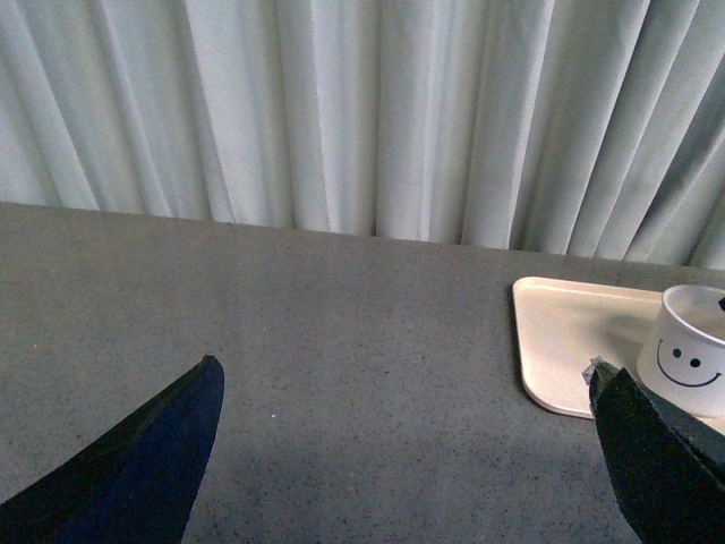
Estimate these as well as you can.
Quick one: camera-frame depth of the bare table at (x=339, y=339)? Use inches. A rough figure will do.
19 in
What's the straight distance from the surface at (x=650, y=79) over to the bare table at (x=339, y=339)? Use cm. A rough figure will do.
45 cm
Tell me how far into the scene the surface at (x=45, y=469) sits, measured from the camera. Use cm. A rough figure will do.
34 cm
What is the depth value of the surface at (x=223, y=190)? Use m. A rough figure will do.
0.69 m
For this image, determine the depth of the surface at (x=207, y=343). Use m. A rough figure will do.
0.47 m
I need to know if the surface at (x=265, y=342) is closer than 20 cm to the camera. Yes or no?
no
